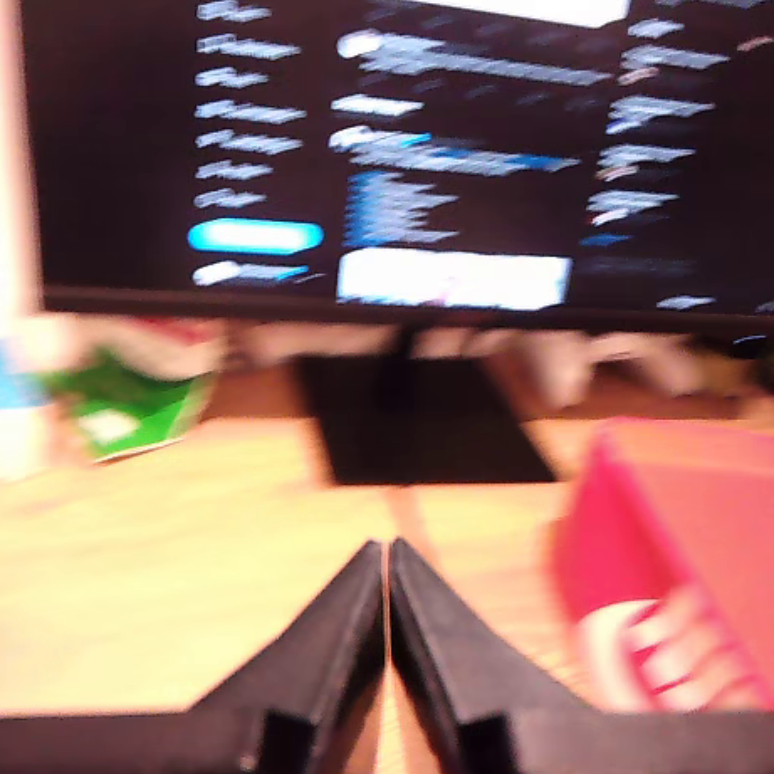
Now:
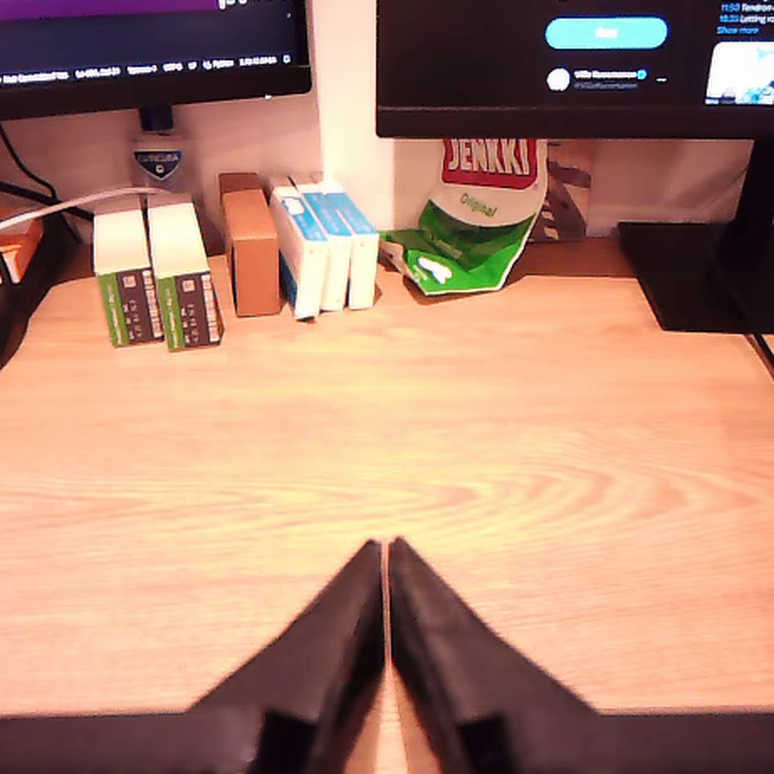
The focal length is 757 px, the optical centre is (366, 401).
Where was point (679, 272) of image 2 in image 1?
[345, 418]
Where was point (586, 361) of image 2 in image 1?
[258, 532]
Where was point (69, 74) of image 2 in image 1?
out of view
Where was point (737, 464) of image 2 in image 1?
hidden
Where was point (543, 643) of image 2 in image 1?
out of view
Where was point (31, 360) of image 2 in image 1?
out of view
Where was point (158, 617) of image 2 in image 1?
out of view
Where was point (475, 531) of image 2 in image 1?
hidden
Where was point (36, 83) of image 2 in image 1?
out of view
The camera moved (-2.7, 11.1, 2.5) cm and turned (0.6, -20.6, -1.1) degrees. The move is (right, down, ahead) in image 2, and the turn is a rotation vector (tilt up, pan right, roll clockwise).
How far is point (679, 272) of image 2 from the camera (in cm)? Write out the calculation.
Same point in image 1: (345, 418)
Lens distortion: small
Corrected for the turn = (345, 418) rotated by (-0.6, 20.6, 1.1) degrees = (626, 430)
Parallax in y = 430 − 272 = 158 px
Pixels from centre = 430 − 401 = 29 px
Depth = (focal length × move down − pixels from centre × move ahead) / parallax = (757 × 11.1 − 29 × 2.5) / 158 = (8402.7 − 72.5) / 158 = 8330.2 / 158 = 52.7 cm
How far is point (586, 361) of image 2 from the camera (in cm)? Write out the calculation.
Same point in image 1: (258, 532)
Lens distortion: small
Corrected for the turn = (258, 532) rotated by (-0.6, 20.6, 1.1) degrees = (531, 543)
Parallax in y = 543 − 361 = 182 px
Pixels from centre = 543 − 401 = 142 px
Depth = (focal length × move down − pixels from centre × move ahead) / parallax = (757 × 11.1 − 142 × 2.5) / 182 = (8402.7 − 355) / 182 = 8047.7 / 182 = 44.2 cm
